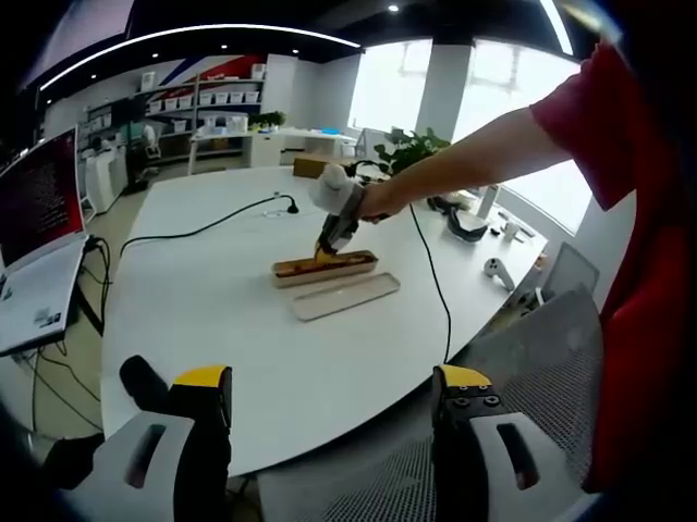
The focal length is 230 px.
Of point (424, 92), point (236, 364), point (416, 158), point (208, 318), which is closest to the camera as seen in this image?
point (236, 364)

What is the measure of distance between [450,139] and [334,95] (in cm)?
334.2

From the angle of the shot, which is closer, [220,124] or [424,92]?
[424,92]

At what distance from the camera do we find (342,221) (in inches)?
15.24

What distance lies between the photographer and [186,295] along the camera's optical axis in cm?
36.3

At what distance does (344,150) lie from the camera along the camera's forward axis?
10.765ft

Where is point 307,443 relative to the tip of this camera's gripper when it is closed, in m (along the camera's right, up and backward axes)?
(-0.039, -0.170, -0.095)

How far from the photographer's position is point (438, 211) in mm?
993

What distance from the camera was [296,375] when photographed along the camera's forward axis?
0.971ft

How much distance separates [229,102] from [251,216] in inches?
215.05

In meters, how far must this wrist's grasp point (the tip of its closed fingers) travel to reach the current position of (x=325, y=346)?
0.24

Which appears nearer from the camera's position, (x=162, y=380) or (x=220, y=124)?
(x=162, y=380)

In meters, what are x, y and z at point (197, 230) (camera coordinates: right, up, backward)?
(-0.393, 0.093, -0.541)

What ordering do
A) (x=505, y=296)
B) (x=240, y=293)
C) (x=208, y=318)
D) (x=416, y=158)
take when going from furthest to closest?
1. (x=416, y=158)
2. (x=505, y=296)
3. (x=240, y=293)
4. (x=208, y=318)

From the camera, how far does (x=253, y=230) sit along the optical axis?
1.912 ft

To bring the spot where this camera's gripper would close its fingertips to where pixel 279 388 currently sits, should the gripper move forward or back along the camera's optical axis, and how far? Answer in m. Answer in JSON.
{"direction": "forward", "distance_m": 0.150}

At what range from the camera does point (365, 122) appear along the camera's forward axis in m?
3.78

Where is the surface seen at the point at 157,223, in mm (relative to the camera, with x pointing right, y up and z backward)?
(-561, 124, -533)

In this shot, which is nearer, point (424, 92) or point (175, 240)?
point (175, 240)

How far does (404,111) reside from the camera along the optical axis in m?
3.01

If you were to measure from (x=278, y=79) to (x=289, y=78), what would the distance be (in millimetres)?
278

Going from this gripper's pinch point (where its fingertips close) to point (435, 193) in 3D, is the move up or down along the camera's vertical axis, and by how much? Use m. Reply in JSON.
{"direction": "up", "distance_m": 0.159}

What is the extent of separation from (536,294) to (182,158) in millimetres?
6189

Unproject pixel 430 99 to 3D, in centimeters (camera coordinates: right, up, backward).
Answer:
(121.1, 222.9, -237.0)

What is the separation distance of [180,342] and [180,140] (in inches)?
228.22

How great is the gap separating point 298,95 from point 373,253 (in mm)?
5906

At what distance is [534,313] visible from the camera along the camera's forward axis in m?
0.27
